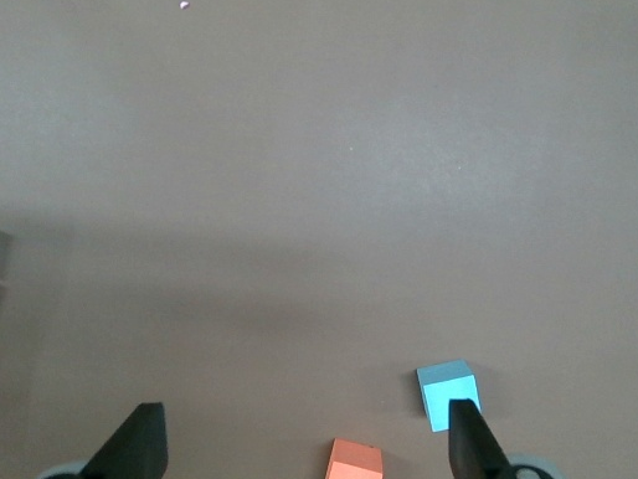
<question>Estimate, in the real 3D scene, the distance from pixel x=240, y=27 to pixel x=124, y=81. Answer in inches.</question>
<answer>6.3 inches.</answer>
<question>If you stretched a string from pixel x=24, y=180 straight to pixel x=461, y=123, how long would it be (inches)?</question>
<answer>21.9 inches.</answer>
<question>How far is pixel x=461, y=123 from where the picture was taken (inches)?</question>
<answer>22.9 inches.</answer>
